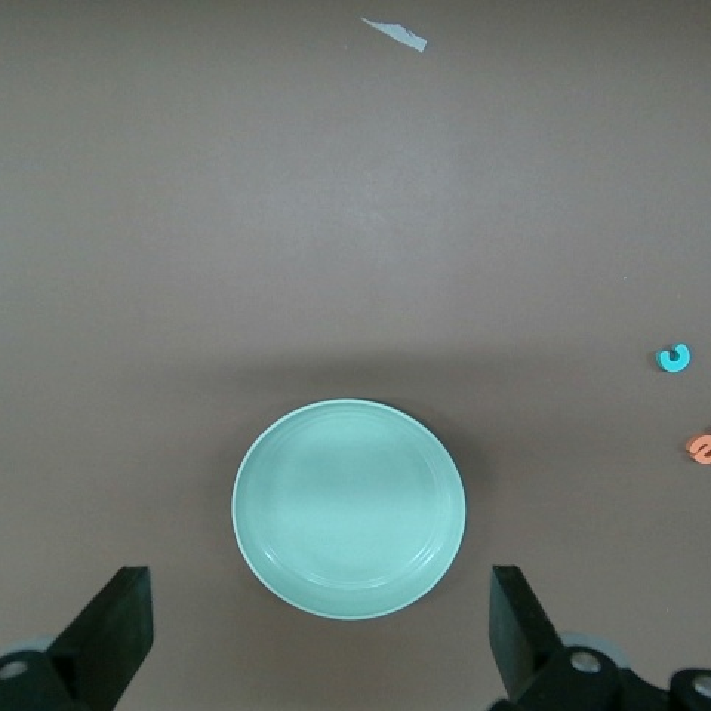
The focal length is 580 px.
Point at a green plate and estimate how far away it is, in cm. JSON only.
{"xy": [348, 502], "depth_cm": 50.5}
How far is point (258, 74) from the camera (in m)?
0.455
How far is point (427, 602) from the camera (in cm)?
52.1
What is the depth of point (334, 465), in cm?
50.0
